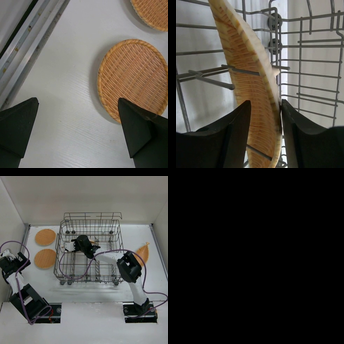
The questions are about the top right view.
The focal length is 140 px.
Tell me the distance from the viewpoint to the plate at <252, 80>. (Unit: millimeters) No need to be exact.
159 millimeters.
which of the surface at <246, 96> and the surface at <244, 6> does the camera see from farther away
The surface at <244, 6>.
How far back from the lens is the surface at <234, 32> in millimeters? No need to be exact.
138 millimeters.
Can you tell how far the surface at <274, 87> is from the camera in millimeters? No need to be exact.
124 millimeters.
